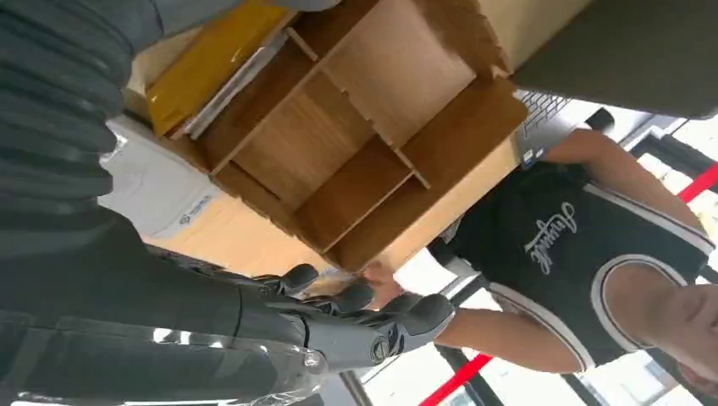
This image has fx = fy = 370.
Out of pixel (281, 87) and pixel (340, 63), which is closer in? Pixel (281, 87).
Where in the image can you see a wooden organizer? (364, 144)
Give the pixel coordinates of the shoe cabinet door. Not in frame.
What's the z-distance of pixel (535, 345) from the camera? In centimeters, please. No need to be exact. Spell it out. Seventy-four centimetres.
